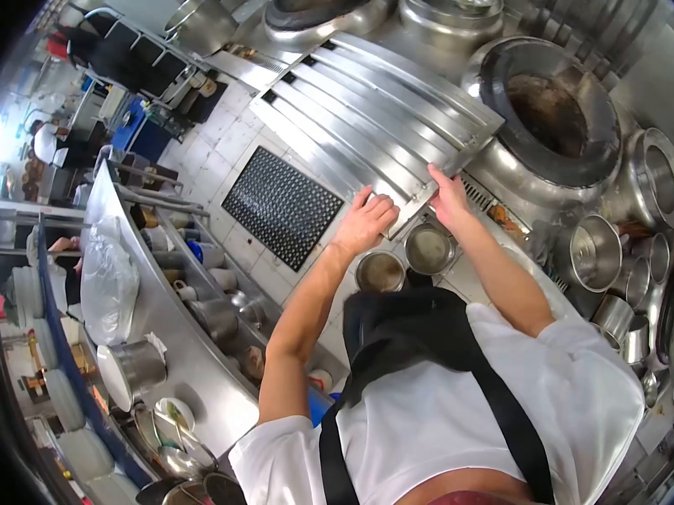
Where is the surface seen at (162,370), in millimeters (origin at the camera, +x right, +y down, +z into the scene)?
(-702, 461, 782)

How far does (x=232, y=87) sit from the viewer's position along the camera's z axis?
1832mm

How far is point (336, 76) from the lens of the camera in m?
0.628

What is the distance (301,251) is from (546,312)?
1355 mm

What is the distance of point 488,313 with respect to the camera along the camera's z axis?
36.9 centimetres

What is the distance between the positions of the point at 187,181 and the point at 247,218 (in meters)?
0.850

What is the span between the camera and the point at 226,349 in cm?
99.0

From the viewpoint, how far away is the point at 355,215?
509mm

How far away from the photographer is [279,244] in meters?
1.593

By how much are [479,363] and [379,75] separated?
0.694 meters

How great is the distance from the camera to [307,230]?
5.097ft

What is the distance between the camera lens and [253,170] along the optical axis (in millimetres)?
1697

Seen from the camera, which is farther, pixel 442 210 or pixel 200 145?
pixel 200 145

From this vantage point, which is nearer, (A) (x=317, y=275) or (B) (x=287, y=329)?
(B) (x=287, y=329)

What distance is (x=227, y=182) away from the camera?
5.756ft

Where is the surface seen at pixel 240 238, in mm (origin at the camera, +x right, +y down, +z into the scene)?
(-656, -94, 1693)

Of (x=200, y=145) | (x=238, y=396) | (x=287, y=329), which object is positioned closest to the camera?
(x=287, y=329)

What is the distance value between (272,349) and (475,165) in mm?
651

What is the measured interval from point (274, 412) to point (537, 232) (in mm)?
724

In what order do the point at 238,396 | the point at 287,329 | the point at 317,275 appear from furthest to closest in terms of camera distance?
the point at 238,396
the point at 317,275
the point at 287,329

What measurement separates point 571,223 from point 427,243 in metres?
0.809

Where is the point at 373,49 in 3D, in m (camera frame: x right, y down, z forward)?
(0.095, -0.607, 0.601)
